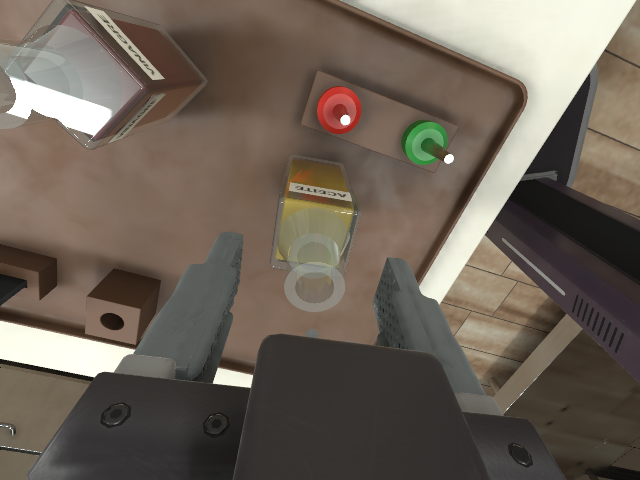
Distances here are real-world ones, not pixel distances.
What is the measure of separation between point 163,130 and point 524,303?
1620 mm

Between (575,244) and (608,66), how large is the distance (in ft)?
2.649

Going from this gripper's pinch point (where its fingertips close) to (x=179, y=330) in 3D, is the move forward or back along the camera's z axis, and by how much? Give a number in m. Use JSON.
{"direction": "back", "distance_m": 0.067}

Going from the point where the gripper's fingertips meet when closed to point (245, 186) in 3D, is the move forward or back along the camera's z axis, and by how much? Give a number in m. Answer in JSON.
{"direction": "forward", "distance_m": 0.096}

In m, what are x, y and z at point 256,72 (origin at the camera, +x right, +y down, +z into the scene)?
(-0.042, -0.111, 0.217)

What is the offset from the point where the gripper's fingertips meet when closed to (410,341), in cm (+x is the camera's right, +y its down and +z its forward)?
(3.4, 1.9, -5.0)

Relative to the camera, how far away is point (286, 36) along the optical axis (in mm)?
209

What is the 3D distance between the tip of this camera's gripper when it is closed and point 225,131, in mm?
135

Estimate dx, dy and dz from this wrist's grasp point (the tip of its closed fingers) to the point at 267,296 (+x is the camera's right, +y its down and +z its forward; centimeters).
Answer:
(-4.4, 3.8, 14.5)

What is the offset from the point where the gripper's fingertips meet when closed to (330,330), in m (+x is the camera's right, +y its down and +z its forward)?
(0.014, 0.075, 0.166)

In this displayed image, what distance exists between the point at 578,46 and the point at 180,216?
30.8 cm

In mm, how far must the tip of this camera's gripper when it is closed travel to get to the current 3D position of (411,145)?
110

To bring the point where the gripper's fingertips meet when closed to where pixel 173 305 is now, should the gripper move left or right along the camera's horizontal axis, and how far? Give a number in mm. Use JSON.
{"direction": "left", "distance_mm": 40}

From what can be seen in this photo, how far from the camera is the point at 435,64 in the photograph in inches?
8.59

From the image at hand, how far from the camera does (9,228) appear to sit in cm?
26.4

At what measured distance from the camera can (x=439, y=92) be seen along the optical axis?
22.6cm

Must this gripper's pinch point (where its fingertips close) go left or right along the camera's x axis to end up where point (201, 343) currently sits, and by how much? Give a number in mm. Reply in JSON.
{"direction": "left", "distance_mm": 28}

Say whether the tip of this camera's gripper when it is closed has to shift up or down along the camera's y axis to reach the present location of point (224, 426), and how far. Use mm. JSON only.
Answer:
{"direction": "down", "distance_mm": 20}

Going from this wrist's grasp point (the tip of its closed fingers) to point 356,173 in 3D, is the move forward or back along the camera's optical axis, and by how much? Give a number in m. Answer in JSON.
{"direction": "forward", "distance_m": 0.093}

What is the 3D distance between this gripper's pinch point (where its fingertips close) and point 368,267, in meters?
0.141
